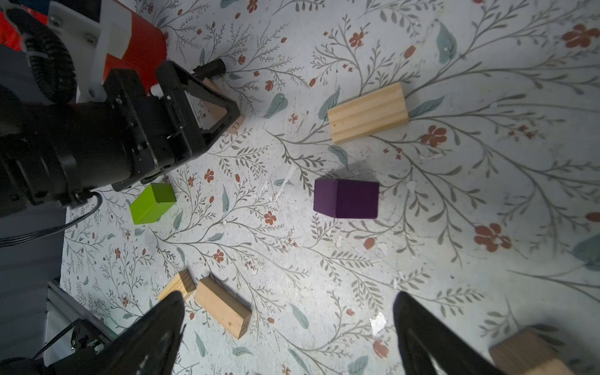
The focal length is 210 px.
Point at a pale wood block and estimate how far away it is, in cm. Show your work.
Position in the image: (376, 112)
Endpoints: (361, 96), (372, 133)
Size in the image = √((372 − 361)² + (133 − 96)²) = 39 px
Real size ≈ 3.1 cm
Depth = focal length × real size / size in the image = 210 × 3.1 / 39 = 16.7 cm
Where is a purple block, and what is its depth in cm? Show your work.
Position in the image: (344, 198)
Endpoints: (314, 197), (377, 200)
Size in the image = √((377 − 314)² + (200 − 197)²) = 63 px
Real size ≈ 5.5 cm
Depth = focal length × real size / size in the image = 210 × 5.5 / 63 = 18.3 cm
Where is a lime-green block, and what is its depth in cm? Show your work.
Position in the image: (155, 201)
Endpoints: (133, 221), (170, 185)
Size in the image = √((170 − 133)² + (221 − 185)²) = 52 px
Real size ≈ 7.0 cm
Depth = focal length × real size / size in the image = 210 × 7.0 / 52 = 28.3 cm
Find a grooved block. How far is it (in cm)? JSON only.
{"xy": [182, 283], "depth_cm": 27.1}
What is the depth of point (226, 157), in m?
0.26
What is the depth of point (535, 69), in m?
0.14
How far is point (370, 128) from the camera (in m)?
0.17
